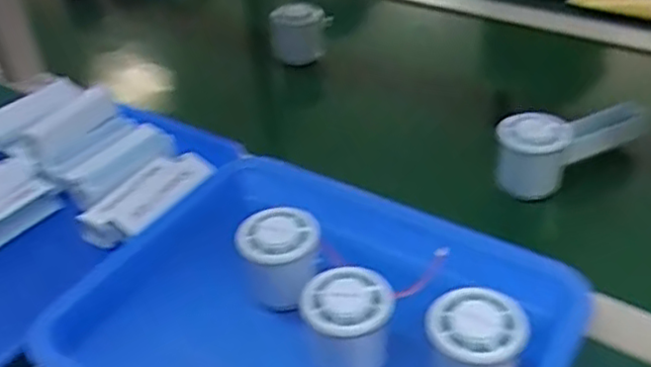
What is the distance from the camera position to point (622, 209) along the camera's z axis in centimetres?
63.7

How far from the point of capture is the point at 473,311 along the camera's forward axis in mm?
429

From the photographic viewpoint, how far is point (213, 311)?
56.6 centimetres

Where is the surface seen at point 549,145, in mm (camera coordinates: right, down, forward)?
(192, -32, 588)

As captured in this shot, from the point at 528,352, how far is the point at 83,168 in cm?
41.7

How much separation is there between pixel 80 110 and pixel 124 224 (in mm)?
165

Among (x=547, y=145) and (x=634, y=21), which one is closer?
(x=547, y=145)

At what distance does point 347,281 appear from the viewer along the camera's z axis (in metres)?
0.454

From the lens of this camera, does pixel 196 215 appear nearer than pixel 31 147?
Yes

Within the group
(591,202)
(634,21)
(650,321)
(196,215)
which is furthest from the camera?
(634,21)

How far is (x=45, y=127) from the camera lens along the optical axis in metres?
0.661

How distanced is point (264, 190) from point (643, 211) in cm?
35.1

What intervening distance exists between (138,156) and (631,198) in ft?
1.520

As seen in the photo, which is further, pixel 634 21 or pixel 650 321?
pixel 634 21

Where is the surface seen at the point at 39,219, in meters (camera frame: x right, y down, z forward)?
(-0.262, 0.033, 0.615)

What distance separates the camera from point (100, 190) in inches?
23.87

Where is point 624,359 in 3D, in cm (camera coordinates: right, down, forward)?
(19.4, 11.5, 44.6)

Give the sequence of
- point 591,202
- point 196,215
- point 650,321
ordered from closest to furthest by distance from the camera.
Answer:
point 650,321
point 196,215
point 591,202

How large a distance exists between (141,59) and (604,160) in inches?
37.82

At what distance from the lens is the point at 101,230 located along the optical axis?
0.575 metres

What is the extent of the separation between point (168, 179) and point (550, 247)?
352 mm

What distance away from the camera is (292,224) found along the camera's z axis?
501mm

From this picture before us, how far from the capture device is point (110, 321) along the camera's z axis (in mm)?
520
